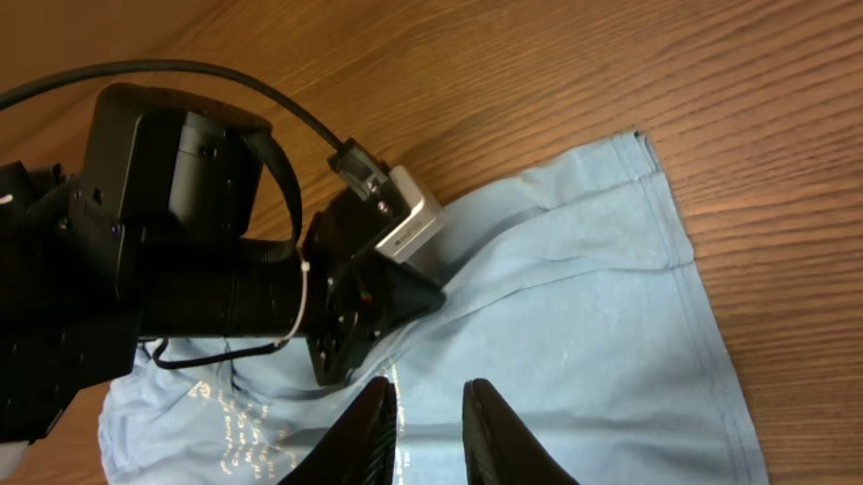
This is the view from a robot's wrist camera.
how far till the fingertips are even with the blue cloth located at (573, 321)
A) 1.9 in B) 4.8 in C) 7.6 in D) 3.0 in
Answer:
C)
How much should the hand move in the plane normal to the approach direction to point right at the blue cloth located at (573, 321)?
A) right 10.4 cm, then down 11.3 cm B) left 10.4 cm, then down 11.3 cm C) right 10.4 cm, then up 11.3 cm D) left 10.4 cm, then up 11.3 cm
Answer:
A)
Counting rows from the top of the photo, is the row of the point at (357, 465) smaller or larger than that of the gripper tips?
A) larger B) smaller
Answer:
A)
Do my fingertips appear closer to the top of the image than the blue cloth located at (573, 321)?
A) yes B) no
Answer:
B)
